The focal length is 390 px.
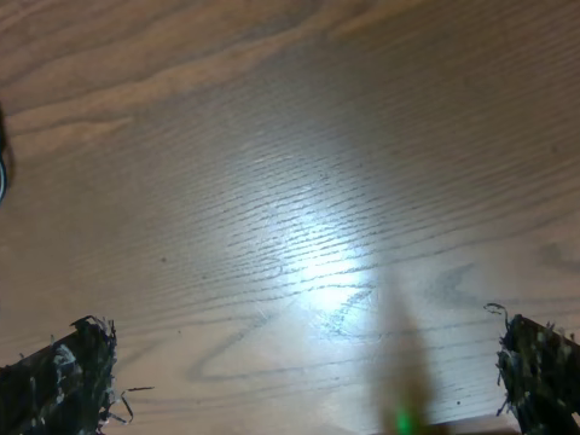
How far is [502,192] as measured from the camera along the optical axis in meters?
0.259

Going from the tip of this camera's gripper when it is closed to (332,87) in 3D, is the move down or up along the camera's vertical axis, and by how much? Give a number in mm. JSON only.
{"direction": "up", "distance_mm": 115}

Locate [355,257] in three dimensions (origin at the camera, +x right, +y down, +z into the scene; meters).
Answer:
(0.049, 0.030, 0.292)

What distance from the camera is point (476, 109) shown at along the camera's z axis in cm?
23.8

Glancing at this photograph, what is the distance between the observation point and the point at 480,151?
0.815 feet

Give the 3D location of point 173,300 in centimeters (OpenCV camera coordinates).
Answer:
(-9.7, 6.9, 32.8)

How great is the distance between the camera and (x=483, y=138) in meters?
0.245

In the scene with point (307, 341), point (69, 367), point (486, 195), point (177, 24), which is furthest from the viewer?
point (307, 341)

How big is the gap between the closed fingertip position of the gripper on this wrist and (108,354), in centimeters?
4.6

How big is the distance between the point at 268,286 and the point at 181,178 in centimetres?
10.7

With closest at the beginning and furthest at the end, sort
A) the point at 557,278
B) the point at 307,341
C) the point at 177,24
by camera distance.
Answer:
the point at 177,24
the point at 557,278
the point at 307,341

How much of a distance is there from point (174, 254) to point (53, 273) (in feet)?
0.361

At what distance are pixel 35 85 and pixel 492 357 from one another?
39.7 cm

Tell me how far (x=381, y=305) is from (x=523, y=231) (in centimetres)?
11.6

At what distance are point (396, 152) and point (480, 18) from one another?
8.8 cm

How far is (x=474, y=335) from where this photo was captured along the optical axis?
0.312 metres

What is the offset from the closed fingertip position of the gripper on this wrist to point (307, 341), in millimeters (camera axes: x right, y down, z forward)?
(13, 70, 237)

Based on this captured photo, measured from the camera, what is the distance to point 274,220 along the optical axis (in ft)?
0.936

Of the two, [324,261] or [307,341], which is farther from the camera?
[307,341]

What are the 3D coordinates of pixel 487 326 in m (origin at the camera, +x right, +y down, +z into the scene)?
(0.157, 0.087, 0.308)

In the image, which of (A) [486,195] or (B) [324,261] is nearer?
(A) [486,195]

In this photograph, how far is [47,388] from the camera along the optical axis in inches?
2.91

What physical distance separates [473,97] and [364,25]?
0.258ft

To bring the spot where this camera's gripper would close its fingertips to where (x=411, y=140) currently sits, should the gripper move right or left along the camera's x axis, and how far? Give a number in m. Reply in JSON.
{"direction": "right", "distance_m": 0.077}

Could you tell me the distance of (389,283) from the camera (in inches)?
11.78

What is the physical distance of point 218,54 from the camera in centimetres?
24.0
